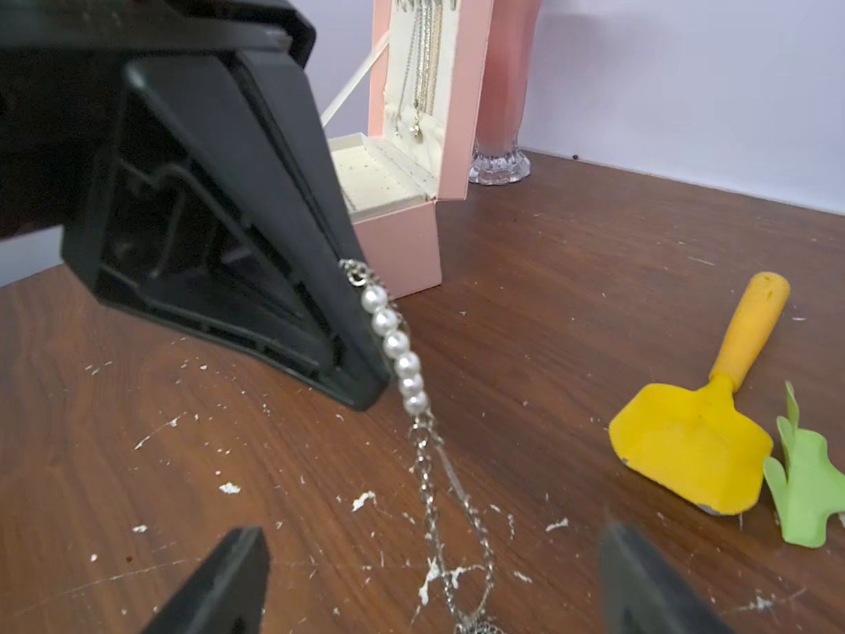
claw tip to the box at x=399, y=164 distance: 41.6 cm
claw tip to the yellow spade at x=681, y=436 distance: 22.8 cm
claw tip to the lid at x=422, y=124 distance: 40.8 cm
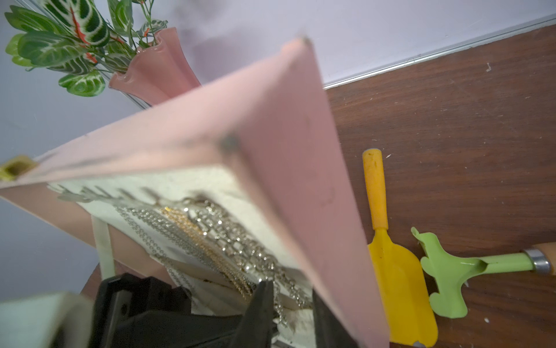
claw tip to the yellow shovel at x=400, y=278 distance: 16.5 cm
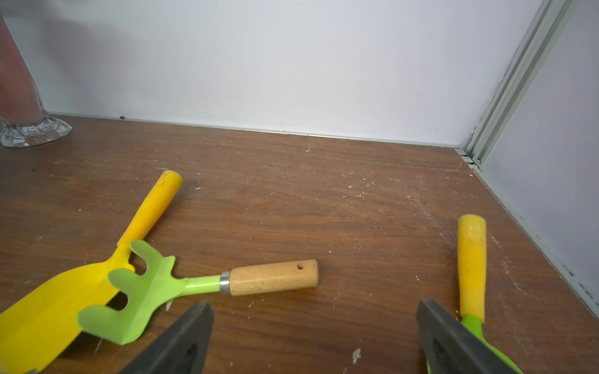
claw tip to the yellow spade at x=88, y=289 distance: 23.1 cm
